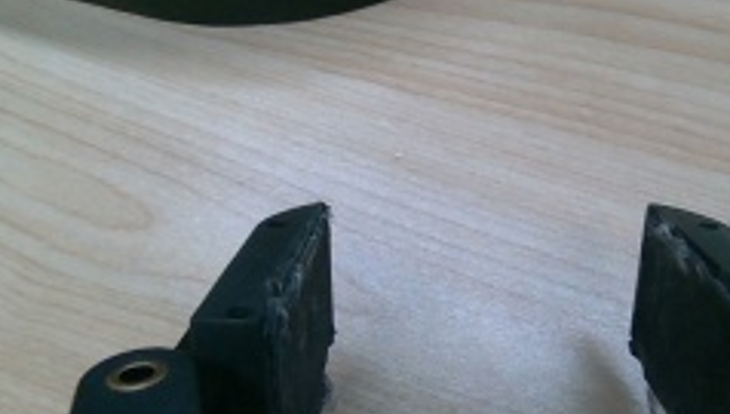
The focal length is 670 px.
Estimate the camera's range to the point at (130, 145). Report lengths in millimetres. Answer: I'd estimate 143 millimetres.
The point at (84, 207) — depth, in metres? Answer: About 0.135 metres from the camera.
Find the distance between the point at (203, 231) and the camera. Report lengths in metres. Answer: 0.130 metres, roughly.
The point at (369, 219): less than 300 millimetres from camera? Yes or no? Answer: yes
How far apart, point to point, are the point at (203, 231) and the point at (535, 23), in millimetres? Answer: About 88 millimetres.
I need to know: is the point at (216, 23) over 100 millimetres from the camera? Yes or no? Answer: yes
